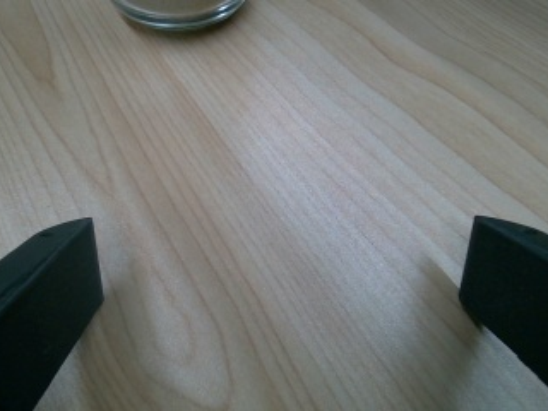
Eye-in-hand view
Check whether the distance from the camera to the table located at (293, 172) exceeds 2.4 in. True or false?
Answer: true
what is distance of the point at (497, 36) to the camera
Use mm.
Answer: The depth is 189 mm.
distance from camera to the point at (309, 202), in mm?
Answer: Somewhere near 137 mm.
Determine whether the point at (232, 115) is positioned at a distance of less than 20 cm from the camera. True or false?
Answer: true
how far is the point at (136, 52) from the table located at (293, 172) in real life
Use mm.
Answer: Estimated: 94 mm.
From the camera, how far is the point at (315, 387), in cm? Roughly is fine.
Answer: It's 11 cm away.
